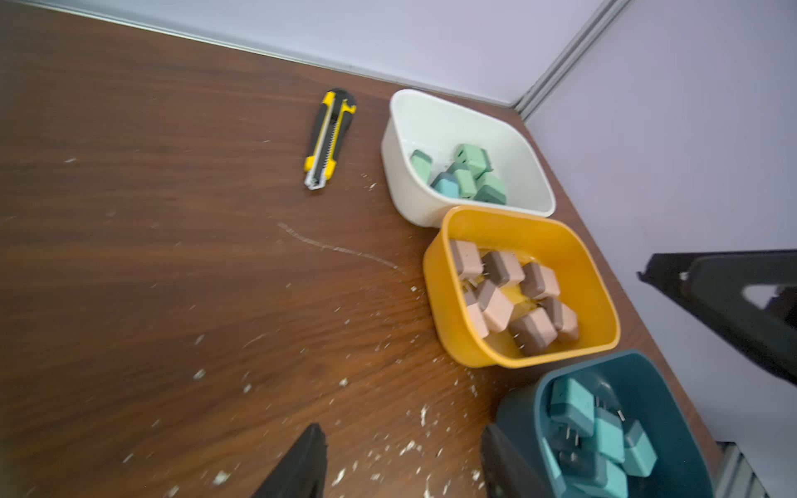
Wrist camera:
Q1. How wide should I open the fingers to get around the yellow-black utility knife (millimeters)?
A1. I'd say 35 mm.

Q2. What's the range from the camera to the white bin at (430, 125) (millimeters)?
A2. I'd estimate 402 mm.

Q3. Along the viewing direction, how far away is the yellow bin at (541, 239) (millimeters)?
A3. Close to 397 mm.

